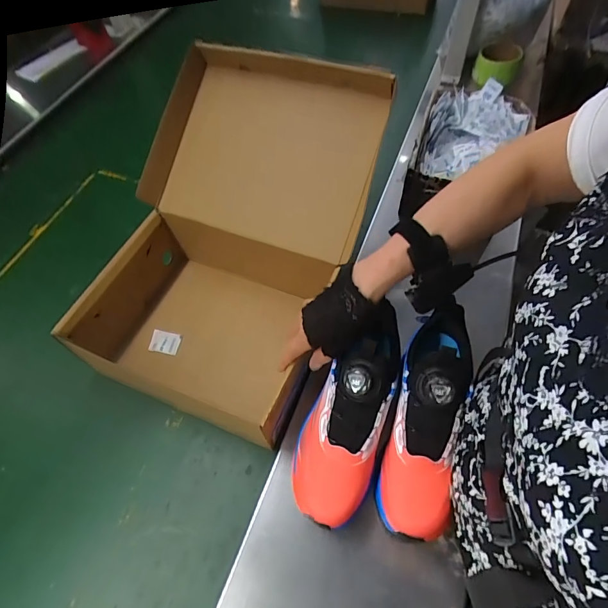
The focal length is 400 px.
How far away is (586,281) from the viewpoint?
0.24 m

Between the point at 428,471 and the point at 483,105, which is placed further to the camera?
the point at 483,105

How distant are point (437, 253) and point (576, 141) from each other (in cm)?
14.2

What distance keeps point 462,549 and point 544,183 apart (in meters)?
0.35

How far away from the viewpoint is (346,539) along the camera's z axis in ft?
1.47

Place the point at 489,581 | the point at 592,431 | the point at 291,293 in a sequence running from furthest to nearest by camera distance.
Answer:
the point at 291,293 → the point at 489,581 → the point at 592,431

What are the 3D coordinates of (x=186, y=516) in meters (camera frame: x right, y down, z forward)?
(-0.142, 0.257, 0.482)

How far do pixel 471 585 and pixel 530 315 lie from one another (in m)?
0.27

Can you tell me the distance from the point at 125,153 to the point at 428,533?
117.2 centimetres

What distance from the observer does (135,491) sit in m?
0.50

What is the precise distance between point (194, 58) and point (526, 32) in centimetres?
77.2

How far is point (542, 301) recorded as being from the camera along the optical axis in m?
0.26

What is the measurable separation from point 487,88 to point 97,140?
3.165ft

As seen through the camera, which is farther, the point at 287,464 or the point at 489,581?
the point at 287,464

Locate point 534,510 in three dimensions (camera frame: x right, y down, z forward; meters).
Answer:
(0.131, 0.117, 0.226)

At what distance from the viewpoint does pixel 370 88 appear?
512 millimetres

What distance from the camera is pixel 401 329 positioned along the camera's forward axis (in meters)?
0.63

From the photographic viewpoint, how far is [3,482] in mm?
515

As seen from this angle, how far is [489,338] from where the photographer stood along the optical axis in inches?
22.99

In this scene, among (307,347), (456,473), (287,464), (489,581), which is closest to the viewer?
(489,581)

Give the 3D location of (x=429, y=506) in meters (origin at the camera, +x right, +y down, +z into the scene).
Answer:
(0.126, 0.205, 0.402)

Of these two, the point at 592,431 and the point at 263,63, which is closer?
the point at 592,431

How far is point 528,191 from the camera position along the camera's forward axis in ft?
1.24
